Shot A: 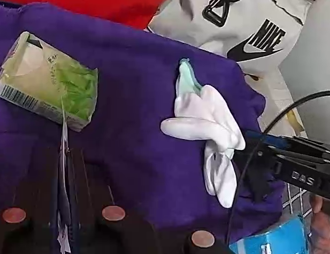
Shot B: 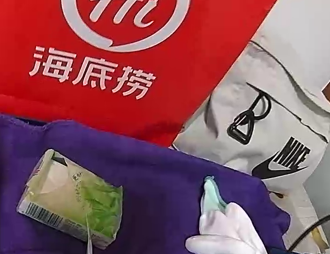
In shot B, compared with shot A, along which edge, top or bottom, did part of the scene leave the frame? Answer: Bottom.
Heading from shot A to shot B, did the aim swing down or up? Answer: Up.
